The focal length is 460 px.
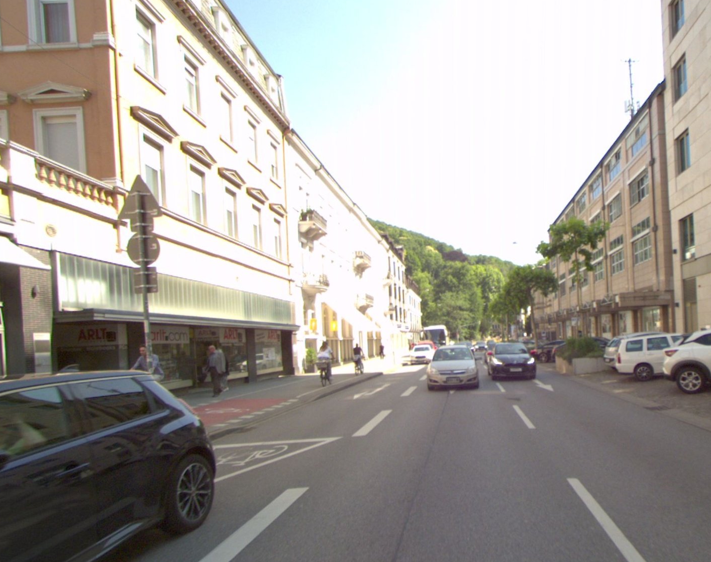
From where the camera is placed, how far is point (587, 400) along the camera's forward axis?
10957 millimetres

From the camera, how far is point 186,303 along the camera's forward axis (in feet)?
60.1

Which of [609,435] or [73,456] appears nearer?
[73,456]

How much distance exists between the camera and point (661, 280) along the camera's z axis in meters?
26.4

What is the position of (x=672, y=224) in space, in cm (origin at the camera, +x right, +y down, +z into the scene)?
(1999, -381, 2597)

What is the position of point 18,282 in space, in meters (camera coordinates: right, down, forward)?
(-7.34, 0.17, 12.55)

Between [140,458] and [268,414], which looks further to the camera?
[268,414]

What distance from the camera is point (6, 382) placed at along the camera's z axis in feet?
40.3

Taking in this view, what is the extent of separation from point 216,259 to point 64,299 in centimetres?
778

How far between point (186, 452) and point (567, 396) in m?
10.6

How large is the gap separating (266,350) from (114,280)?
9980 mm

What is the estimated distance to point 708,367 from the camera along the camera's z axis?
9243mm

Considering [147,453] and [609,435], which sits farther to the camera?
[609,435]

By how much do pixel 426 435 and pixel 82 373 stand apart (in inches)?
465

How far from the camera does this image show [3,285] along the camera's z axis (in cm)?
1256

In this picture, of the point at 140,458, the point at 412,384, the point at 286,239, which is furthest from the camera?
the point at 286,239

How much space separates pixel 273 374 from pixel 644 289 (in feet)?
83.9

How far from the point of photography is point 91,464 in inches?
140

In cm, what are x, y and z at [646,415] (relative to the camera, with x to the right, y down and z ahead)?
(618, 279, 838)

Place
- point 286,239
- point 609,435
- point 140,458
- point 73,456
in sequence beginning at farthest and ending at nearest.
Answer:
point 286,239, point 609,435, point 140,458, point 73,456

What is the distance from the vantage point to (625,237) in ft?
109

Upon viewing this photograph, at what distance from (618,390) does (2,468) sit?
45.3ft

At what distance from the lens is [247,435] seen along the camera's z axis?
33.7ft
